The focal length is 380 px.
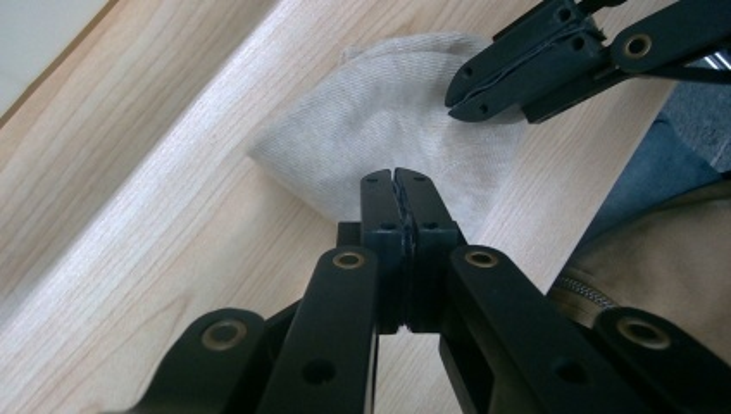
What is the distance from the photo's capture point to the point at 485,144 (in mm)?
133

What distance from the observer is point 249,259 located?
14.6cm

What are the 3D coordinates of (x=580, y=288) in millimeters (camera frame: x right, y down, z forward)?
(123, 47, 214)

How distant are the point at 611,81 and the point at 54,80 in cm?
17.9

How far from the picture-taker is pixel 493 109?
103 mm

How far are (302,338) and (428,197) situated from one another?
4.1 cm

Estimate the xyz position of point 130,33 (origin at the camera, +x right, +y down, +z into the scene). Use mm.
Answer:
(-89, -66, 141)

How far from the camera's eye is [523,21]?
3.75 inches

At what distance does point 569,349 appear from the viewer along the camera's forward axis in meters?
0.045

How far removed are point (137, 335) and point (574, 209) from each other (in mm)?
192

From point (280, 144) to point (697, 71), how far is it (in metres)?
0.103

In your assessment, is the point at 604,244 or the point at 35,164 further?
the point at 604,244

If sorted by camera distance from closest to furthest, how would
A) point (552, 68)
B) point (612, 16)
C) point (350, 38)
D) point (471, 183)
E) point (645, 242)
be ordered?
1. point (552, 68)
2. point (471, 183)
3. point (350, 38)
4. point (612, 16)
5. point (645, 242)

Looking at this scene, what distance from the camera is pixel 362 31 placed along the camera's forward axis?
15.7 centimetres

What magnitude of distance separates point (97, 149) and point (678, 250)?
0.926 ft

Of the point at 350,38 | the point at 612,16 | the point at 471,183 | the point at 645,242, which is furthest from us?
the point at 645,242

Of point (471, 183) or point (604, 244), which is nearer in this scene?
point (471, 183)

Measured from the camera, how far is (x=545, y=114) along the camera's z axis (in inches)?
4.02

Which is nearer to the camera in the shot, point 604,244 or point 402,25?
point 402,25

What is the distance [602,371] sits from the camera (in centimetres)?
4.2

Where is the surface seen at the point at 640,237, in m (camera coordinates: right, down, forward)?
(0.161, 0.017, 0.217)

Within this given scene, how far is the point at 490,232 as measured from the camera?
16.5 cm

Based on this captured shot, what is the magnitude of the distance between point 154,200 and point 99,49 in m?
0.060
